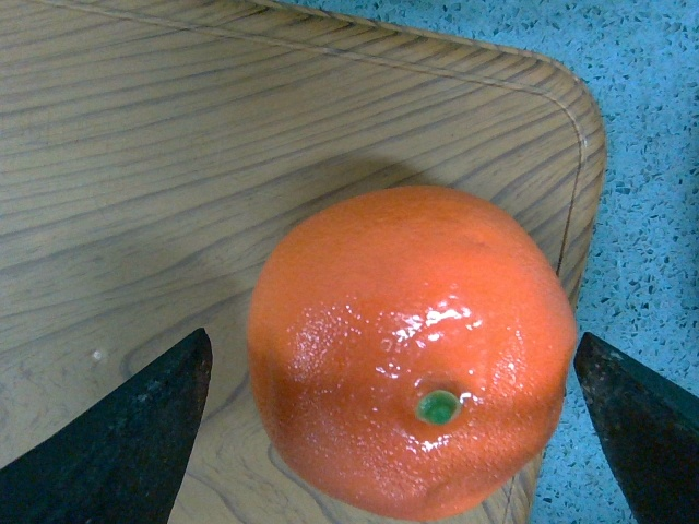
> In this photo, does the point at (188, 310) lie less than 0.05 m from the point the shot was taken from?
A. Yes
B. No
B. No
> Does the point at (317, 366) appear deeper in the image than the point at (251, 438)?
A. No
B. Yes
A. No
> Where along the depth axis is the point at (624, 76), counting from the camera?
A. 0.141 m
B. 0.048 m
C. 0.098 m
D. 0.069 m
A. 0.141 m
